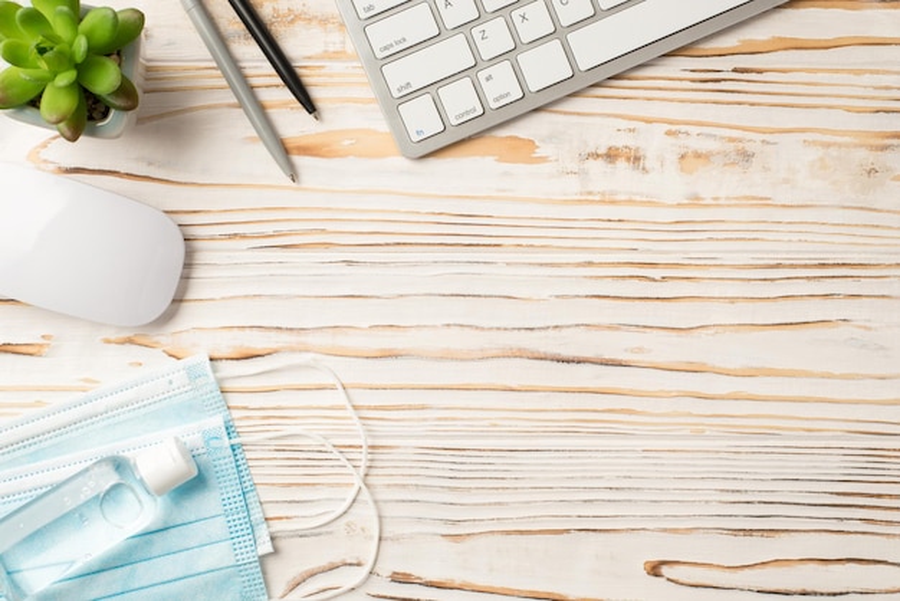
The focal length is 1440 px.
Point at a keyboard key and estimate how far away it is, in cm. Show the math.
Location: (427, 65)
Edge pixels: (387, 84), (469, 48)
Apparent size = √((469 - 387)² + (84 - 48)²) = 90 px
True size ≈ 3.9 cm
Distance = focal length × true size / apparent size = 1440 × 3.9 / 90 = 62.4 cm
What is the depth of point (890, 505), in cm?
65.3
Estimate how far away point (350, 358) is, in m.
0.647
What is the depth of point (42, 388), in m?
0.647
